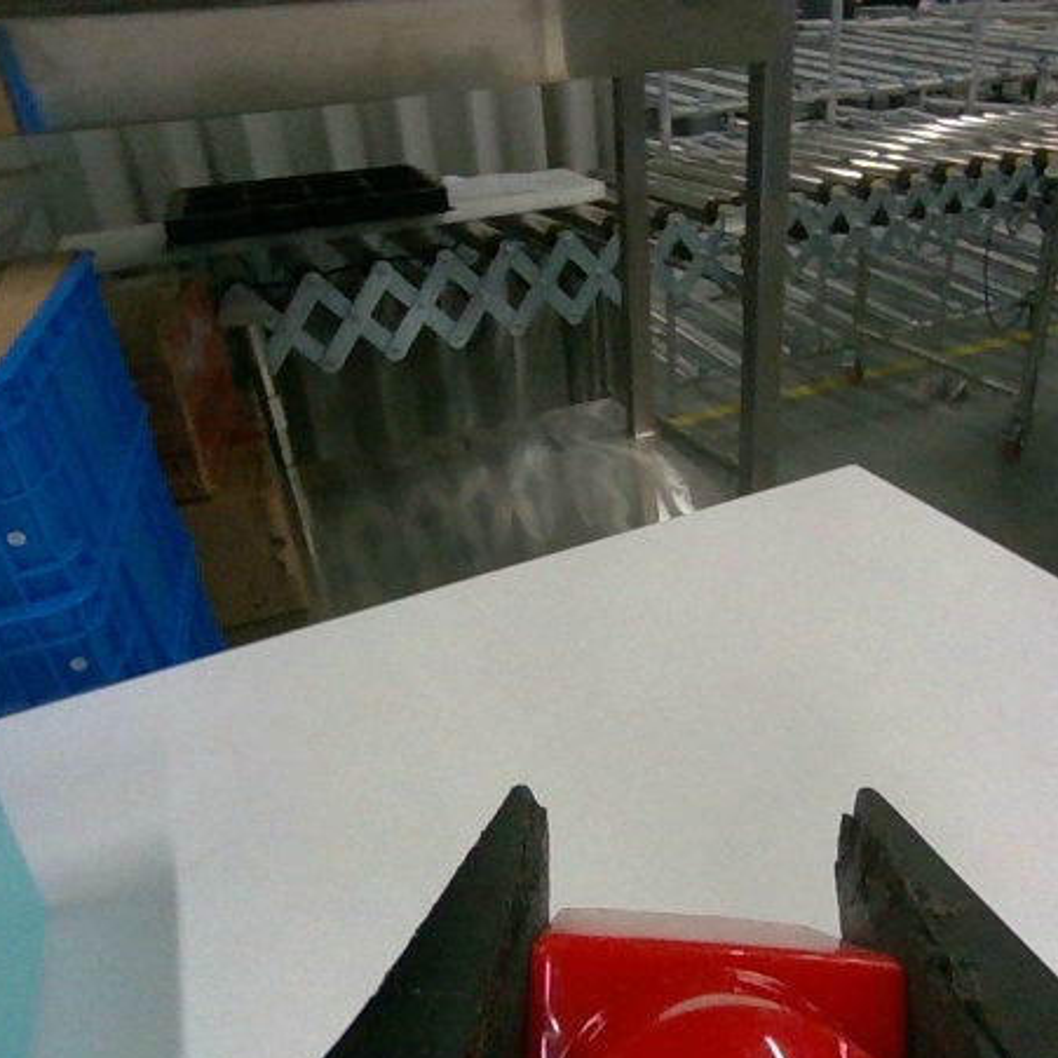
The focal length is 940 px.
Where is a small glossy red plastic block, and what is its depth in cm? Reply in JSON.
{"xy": [667, 1019], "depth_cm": 7.0}
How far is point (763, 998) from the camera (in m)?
0.073
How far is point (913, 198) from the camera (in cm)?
192.0
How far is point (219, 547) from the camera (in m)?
1.114
